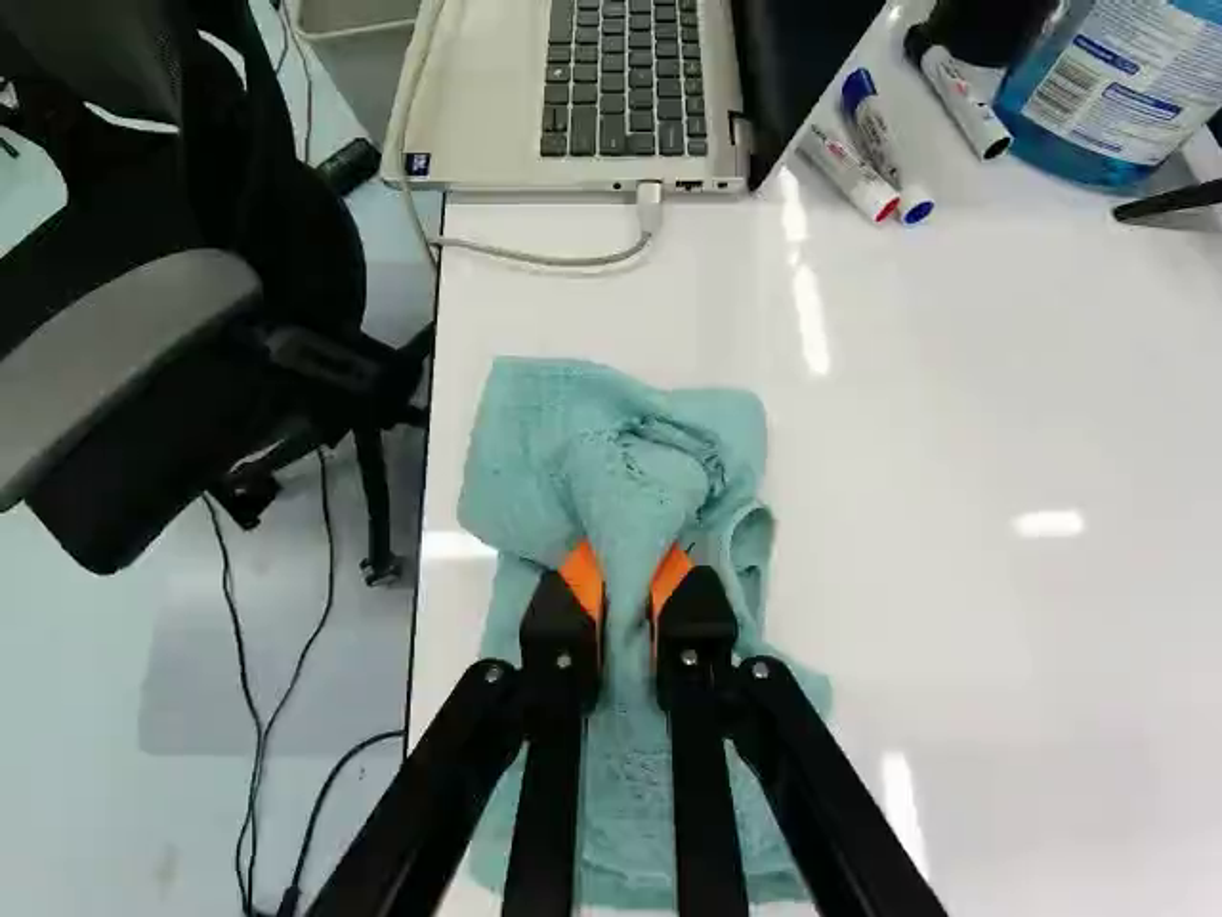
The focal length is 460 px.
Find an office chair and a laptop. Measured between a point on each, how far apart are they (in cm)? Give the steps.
Office chair: at (117, 375), depth ≈ 29.3 cm
Laptop: at (497, 96), depth ≈ 28.7 cm
Offset in the image plane ≈ 31.0 cm
Depth offset = 29.3 - 28.7 = 0.6 cm
Distance = sqrt(offset in the image plane^2 + depth offset^2) = sqrt(31.0^2 + 0.6^2) = 31.0 cm
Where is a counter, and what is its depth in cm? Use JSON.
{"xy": [1033, 707], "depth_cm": 19.7}
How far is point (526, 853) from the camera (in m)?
0.084
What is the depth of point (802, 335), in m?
0.251
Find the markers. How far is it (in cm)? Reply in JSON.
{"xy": [967, 106], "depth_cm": 29.0}
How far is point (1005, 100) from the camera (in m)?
0.280
